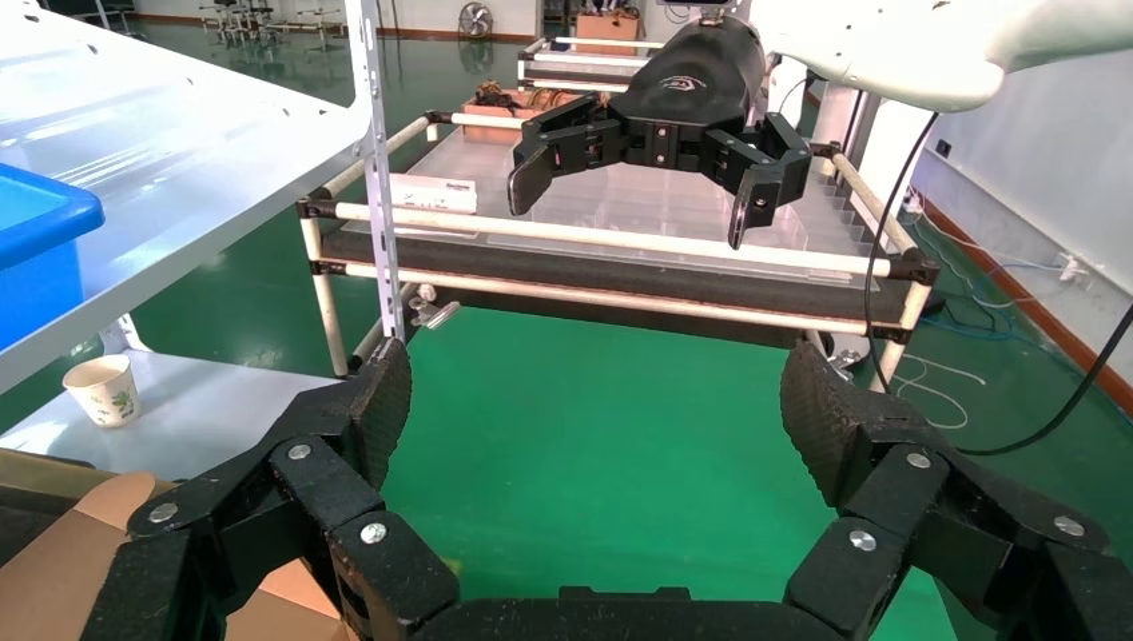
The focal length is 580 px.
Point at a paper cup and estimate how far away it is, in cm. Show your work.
Location: (104, 390)
Edges: (93, 359), (108, 427)
Size in pixels = sqrt((108 - 93)^2 + (427 - 359)^2) = 70 px
Physical size ≈ 9.6 cm
Depth = focal length * physical size / size in pixels = 580 * 9.6 / 70 = 79.5 cm
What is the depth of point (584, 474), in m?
0.60
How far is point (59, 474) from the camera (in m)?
0.67
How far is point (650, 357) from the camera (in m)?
0.77
